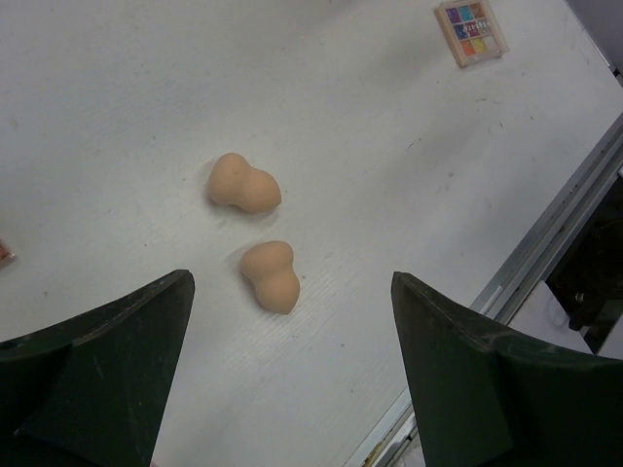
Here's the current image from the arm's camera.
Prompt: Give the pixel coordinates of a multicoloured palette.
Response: column 472, row 17

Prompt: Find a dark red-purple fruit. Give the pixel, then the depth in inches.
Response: No dark red-purple fruit in view, so I can't say.

